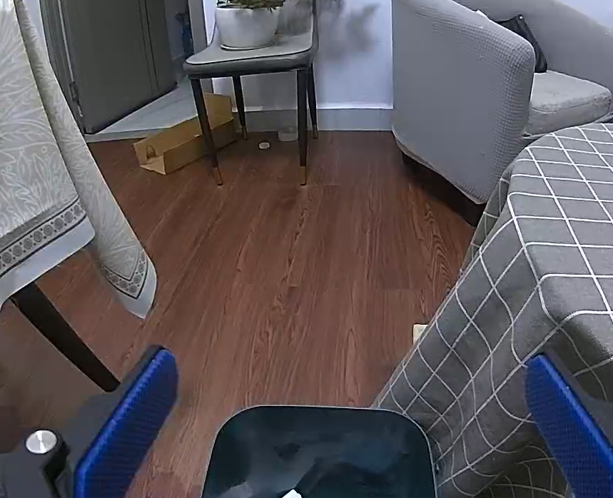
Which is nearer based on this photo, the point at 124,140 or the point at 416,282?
the point at 416,282

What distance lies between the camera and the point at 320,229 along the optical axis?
1223 mm

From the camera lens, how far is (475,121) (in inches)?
38.89

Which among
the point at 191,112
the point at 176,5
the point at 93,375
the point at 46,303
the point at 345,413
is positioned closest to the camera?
the point at 345,413

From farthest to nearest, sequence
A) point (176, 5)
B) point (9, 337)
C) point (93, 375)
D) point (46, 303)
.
point (176, 5), point (9, 337), point (93, 375), point (46, 303)

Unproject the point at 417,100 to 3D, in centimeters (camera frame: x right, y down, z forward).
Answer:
(31.3, -42.6, 117.7)

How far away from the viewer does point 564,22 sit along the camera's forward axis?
3.740ft

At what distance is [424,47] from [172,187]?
0.969m

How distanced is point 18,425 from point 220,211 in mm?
859

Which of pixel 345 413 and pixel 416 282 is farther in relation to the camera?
pixel 416 282

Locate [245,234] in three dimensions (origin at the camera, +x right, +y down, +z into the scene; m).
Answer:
(-0.172, -0.040, 1.233)

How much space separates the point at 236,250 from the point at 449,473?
35.59 inches

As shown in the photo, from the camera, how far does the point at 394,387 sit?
17.21 inches

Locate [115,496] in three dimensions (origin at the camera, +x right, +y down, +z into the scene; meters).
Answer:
(-0.042, 0.053, 0.077)

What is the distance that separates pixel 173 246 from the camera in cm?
121.4

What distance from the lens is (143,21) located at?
2.227m

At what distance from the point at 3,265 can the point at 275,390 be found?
1.830ft

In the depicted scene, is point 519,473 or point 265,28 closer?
point 519,473

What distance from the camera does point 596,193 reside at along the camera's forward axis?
0.990 ft

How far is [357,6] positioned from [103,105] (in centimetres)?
149.5

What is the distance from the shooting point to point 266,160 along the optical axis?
1.614 metres

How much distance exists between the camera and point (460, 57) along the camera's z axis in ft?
3.089

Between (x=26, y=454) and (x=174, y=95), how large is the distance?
2.750 meters
